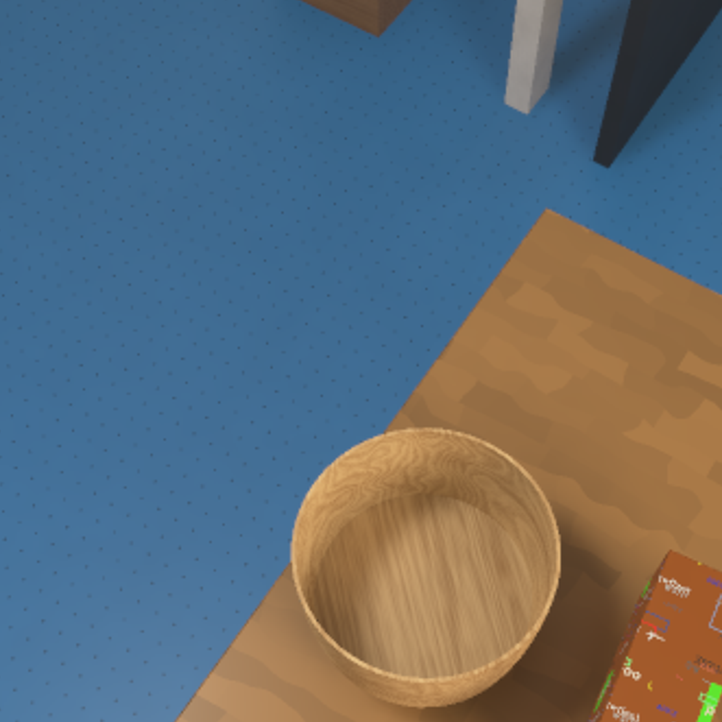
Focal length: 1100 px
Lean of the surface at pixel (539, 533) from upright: 2 deg
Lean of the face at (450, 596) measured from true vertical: 90 deg
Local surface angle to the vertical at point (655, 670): 90 deg
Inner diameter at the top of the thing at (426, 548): 0.18 m
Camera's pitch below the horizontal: 60 deg
